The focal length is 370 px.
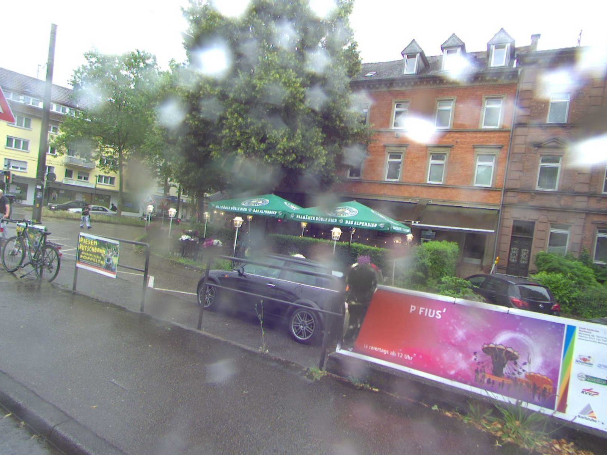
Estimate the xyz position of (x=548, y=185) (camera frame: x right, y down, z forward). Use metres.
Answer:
(14.15, -2.34, 21.96)

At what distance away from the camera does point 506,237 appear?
22143mm

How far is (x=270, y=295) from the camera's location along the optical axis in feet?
23.4

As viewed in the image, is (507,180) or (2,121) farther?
(507,180)

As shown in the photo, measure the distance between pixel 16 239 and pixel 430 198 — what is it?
22077mm

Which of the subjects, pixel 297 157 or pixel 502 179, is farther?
pixel 502 179

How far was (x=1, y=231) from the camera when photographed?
836 centimetres

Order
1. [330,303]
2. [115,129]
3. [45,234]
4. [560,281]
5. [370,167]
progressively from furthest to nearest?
[115,129]
[370,167]
[560,281]
[45,234]
[330,303]

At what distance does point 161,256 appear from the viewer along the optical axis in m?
17.0

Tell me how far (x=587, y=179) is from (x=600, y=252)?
393 cm

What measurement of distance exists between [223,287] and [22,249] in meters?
4.29

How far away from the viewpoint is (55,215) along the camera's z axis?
32.2 meters

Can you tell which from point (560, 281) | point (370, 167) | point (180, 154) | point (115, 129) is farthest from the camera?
point (115, 129)

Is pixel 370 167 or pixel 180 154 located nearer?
pixel 180 154

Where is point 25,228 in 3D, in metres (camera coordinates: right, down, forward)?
(-5.89, 0.02, 7.82)

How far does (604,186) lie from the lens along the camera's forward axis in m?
20.4

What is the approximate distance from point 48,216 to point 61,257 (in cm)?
3022

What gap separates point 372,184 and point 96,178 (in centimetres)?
4513

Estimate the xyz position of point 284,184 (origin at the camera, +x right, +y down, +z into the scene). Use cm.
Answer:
(-150, -326, 2956)

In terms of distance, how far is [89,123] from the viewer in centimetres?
3508

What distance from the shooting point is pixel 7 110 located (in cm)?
419

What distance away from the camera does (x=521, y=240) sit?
22.0 meters

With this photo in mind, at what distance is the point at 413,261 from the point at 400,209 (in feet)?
42.6
